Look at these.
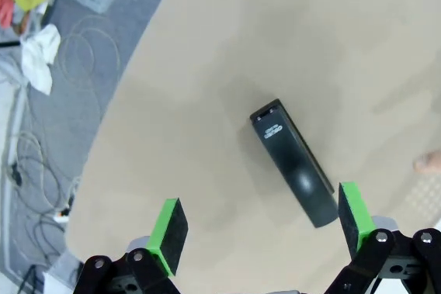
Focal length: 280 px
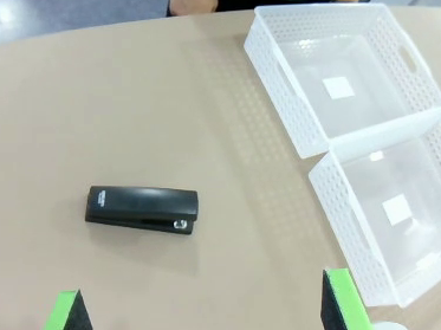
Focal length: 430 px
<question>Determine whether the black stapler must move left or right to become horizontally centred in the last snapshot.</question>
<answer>right</answer>
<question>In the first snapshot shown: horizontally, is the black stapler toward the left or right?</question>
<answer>right</answer>
